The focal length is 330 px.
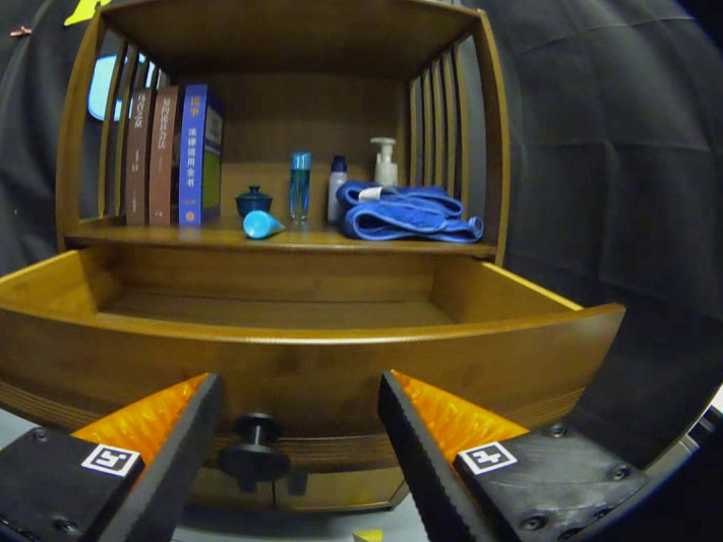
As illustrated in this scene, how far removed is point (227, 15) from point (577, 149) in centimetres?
90.8

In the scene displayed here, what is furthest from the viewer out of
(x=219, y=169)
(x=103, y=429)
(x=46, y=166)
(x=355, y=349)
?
(x=46, y=166)

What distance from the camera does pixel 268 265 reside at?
18.20 inches

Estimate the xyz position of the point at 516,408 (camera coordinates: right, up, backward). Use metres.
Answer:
(0.116, -0.113, -0.203)

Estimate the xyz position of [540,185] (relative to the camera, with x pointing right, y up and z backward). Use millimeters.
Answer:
(559, 278, -883)

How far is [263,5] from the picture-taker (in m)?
0.304

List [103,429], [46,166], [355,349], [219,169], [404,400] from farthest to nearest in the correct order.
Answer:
[46,166], [219,169], [355,349], [404,400], [103,429]

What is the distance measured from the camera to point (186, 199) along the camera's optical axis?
491mm

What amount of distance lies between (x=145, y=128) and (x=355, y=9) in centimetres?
40.3

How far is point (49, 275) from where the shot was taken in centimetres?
23.7

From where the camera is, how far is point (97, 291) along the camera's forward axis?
13.44 inches

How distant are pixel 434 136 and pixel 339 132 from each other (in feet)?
0.705

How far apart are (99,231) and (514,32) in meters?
1.397

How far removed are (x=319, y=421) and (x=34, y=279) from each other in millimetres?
312

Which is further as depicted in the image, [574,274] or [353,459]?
[574,274]

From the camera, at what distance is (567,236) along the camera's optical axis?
0.811m

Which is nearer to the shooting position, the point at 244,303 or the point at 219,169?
the point at 244,303

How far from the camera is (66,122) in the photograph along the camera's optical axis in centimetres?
24.4

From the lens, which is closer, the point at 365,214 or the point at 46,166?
the point at 365,214

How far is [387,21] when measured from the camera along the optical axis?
36.8 cm

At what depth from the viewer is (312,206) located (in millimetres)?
686

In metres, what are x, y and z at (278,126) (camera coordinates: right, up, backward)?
(-0.168, 0.352, -0.630)

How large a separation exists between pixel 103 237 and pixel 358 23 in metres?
0.514
